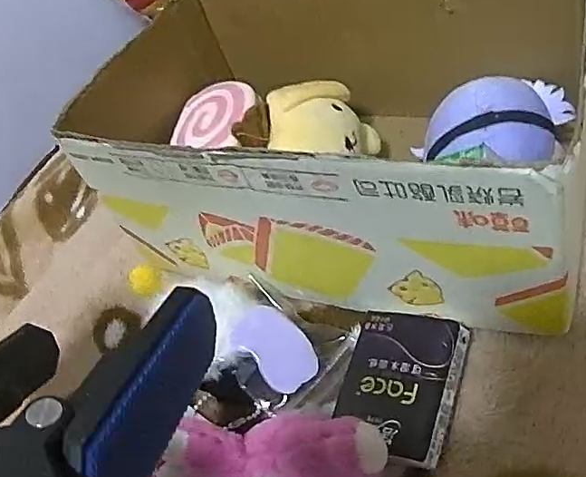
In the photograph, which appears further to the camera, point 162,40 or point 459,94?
point 162,40

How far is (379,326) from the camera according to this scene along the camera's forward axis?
24.4 centimetres

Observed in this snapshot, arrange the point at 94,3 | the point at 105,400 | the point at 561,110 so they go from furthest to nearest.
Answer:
the point at 94,3 → the point at 561,110 → the point at 105,400

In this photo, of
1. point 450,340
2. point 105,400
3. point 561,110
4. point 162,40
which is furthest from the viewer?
point 162,40

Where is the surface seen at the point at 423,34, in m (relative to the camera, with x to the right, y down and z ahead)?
(0.070, -0.112, 0.287)

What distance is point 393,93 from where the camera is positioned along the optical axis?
1.087 feet

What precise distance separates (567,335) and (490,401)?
0.047m

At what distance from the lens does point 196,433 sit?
214 mm

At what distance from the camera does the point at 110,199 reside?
0.287m

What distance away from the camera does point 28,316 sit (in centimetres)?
37.6

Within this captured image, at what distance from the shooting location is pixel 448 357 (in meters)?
0.222

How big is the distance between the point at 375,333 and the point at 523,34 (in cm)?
17.0

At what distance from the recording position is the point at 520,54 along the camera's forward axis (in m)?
0.268

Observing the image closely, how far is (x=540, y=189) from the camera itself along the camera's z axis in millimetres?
153

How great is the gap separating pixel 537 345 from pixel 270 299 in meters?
0.128

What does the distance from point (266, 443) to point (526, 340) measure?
0.404 feet

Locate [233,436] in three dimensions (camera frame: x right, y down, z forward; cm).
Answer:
(-2.8, 8.0, 21.8)

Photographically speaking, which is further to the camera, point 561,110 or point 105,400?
point 561,110

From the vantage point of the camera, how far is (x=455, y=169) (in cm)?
16.0

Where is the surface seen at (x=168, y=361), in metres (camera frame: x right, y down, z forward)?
(-0.023, 0.022, 0.099)

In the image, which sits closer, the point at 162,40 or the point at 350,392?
the point at 350,392

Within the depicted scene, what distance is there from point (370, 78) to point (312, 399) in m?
0.192

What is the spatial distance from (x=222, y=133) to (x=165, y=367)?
21.9cm
